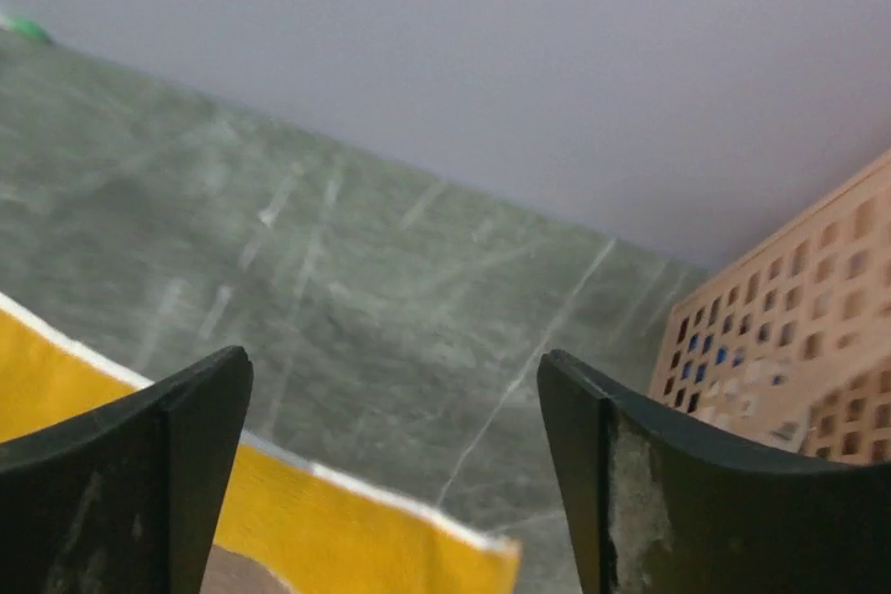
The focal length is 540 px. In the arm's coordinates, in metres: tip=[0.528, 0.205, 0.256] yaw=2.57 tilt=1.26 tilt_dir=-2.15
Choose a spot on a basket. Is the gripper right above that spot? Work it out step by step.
Basket: pixel (793, 363)
Where the gripper would land: (398, 456)
Gap right in the image ≈ 0.185 m
Gap up in the image ≈ 0.025 m
Image right, in the arm's axes = (cos(yaw), sin(yaw)) = (cos(2.57), sin(2.57)) = (-0.841, 0.541)
Image up, in the arm's axes = (-sin(yaw), cos(yaw)) = (-0.541, -0.841)
Move = gap right * image right + gap up * image up = 0.185 * (-0.841, 0.541) + 0.025 * (-0.541, -0.841) = (-0.169, 0.079) m
Goal = tip + move = (0.528, 0.205) + (-0.169, 0.079) = (0.359, 0.284) m
Distance to move = sqrt((-0.169)^2 + 0.079^2) = 0.187 m
Lined up (within 0.02 m)? 0.187 >= 0.02, so no
